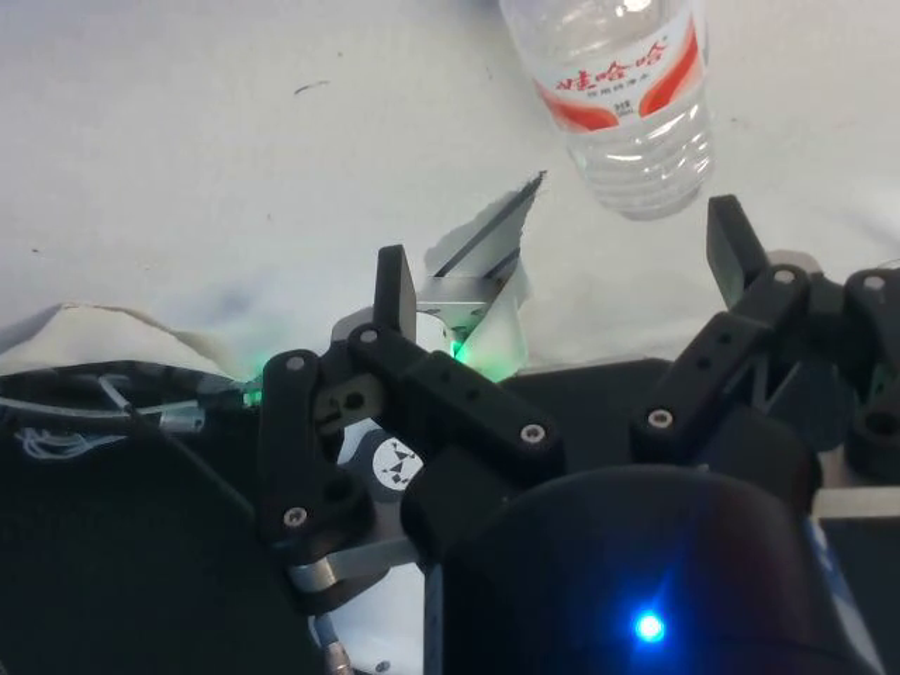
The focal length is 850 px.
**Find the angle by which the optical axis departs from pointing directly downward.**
About 73°

